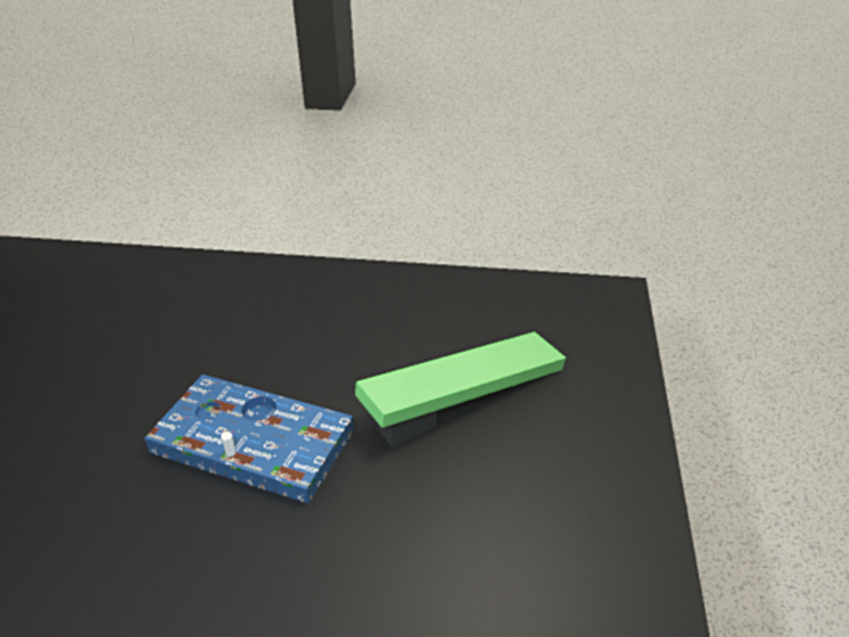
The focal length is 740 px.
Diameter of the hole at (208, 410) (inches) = 1
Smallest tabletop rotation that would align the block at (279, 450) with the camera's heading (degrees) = 69
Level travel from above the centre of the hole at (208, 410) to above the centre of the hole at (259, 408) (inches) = 2
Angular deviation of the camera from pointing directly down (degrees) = 52
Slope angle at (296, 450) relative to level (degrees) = 0
